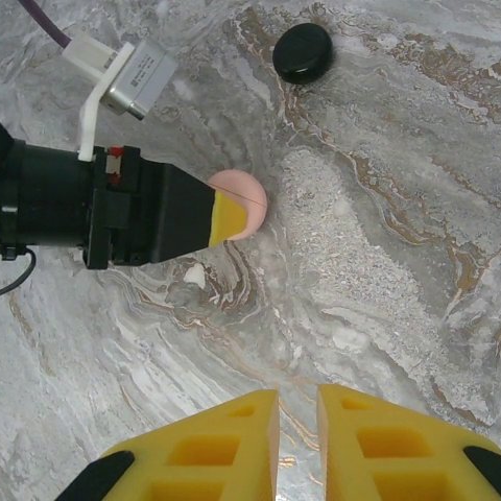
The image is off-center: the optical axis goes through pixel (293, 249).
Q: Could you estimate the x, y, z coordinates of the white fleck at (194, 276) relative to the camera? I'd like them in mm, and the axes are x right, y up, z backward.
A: (-79, -21, -325)
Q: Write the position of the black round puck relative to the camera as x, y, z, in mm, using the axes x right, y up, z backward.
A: (8, 153, -313)
